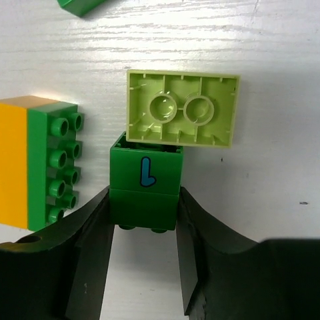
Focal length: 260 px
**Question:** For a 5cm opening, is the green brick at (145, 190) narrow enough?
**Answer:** Yes

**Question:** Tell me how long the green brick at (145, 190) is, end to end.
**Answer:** 3cm

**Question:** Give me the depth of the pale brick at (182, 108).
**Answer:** 11cm

